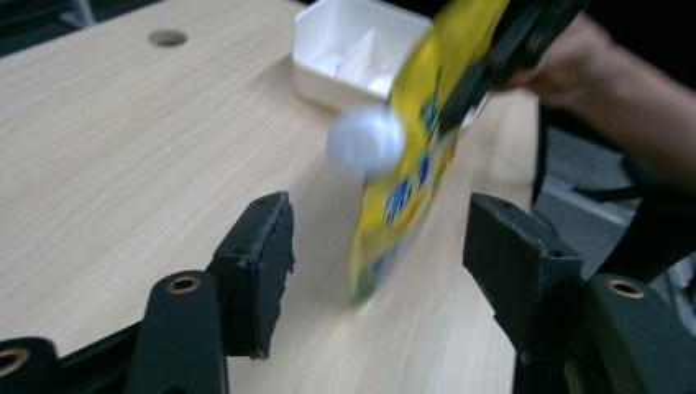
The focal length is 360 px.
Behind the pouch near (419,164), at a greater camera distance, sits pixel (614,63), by 3.9 inches.
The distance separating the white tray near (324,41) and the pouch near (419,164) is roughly 14.4 inches.
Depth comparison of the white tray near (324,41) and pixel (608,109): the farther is the white tray near (324,41).
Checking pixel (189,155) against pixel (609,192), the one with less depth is pixel (189,155).
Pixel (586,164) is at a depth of 61.5 inches.
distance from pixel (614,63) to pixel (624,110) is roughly 1.9 inches
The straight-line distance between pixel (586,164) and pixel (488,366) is 64.2 inches.
